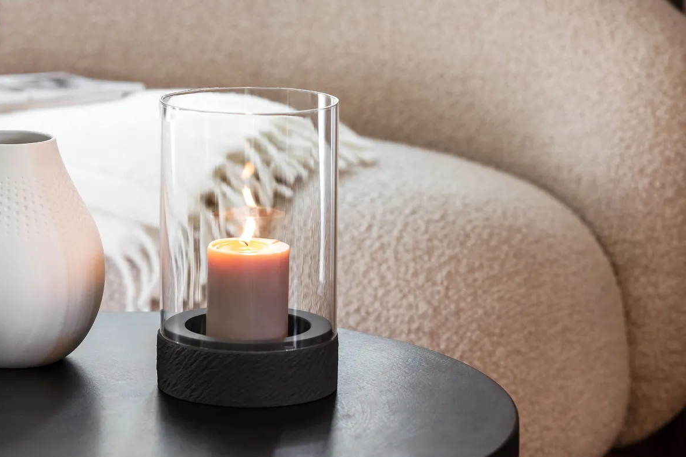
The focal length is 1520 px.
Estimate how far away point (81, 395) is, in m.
1.182
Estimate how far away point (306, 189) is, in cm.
121.1
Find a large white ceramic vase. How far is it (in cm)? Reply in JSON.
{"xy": [18, 252], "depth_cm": 121.0}
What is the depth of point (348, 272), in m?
1.723
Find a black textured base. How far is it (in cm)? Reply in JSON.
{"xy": [246, 375], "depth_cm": 114.4}
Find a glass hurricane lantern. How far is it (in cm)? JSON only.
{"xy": [248, 246], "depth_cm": 119.0}
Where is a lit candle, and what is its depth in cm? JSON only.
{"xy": [248, 288], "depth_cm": 116.1}
